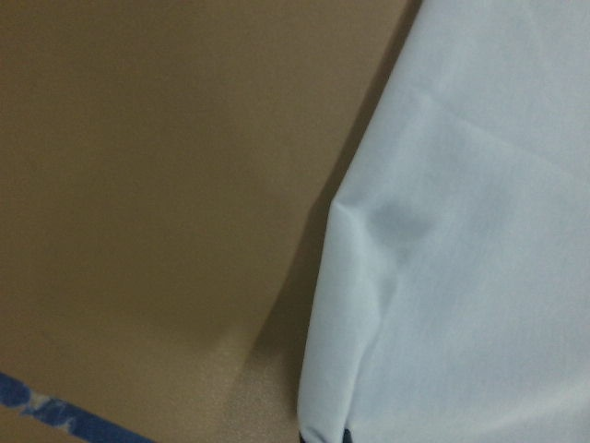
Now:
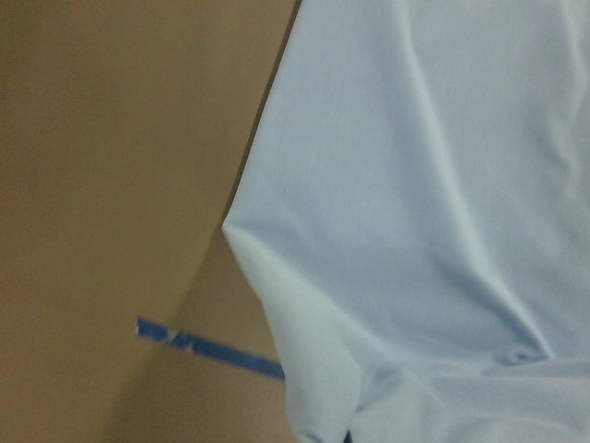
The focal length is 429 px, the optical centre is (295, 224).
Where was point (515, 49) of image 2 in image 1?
out of view
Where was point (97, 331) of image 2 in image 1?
out of view
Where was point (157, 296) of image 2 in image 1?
[19, 334]
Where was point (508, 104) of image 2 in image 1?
out of view
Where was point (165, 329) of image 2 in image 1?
[25, 391]
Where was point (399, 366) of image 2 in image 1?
out of view
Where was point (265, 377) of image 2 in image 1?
out of view
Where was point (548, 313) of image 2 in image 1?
out of view
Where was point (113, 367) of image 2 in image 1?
out of view
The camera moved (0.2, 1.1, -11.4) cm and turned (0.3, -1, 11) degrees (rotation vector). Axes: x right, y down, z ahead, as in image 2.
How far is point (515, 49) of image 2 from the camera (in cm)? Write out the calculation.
Match in image 1: out of view, so can't triangulate
Depth ≈ 28.6 cm
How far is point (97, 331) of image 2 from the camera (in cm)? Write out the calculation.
Match in image 1: out of view, so can't triangulate
Depth ≈ 25.4 cm
